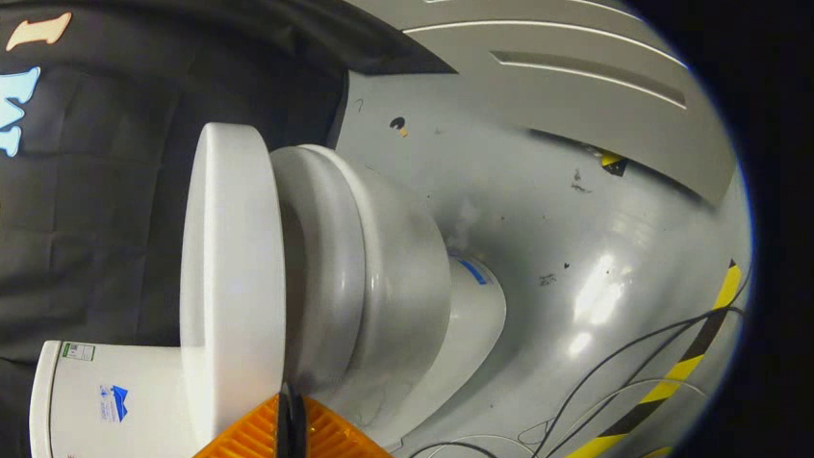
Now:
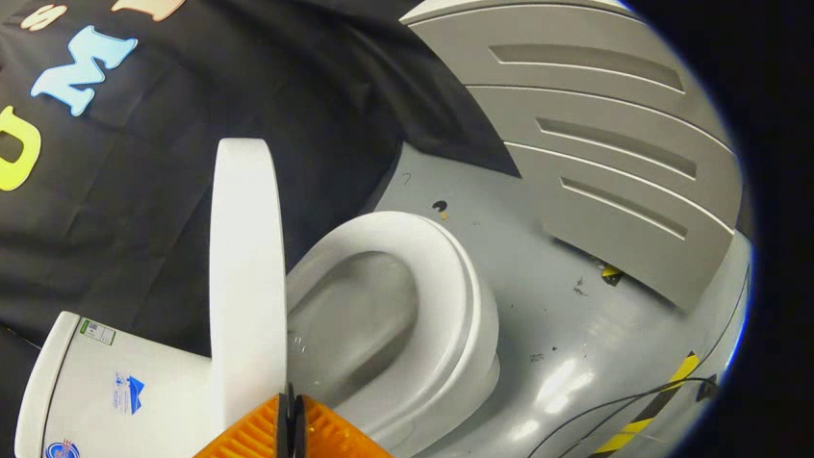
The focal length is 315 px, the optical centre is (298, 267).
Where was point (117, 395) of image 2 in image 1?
[104, 406]
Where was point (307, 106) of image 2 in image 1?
[227, 66]
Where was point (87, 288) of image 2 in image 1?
[87, 306]
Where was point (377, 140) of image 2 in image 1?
[321, 77]
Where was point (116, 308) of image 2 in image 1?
[117, 317]
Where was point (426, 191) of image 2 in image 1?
[381, 113]
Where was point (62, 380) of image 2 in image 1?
[54, 403]
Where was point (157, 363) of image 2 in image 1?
[140, 367]
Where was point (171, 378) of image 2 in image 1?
[156, 379]
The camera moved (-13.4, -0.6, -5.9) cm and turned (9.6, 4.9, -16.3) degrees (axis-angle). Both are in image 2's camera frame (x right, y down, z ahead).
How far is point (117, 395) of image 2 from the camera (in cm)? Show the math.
In image 1: (104, 406)
Lens distortion: too large to triangulate
Depth ≈ 36.8 cm
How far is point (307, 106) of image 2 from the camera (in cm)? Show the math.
In image 1: (227, 66)
Lens distortion: too large to triangulate
Depth ≈ 96.7 cm
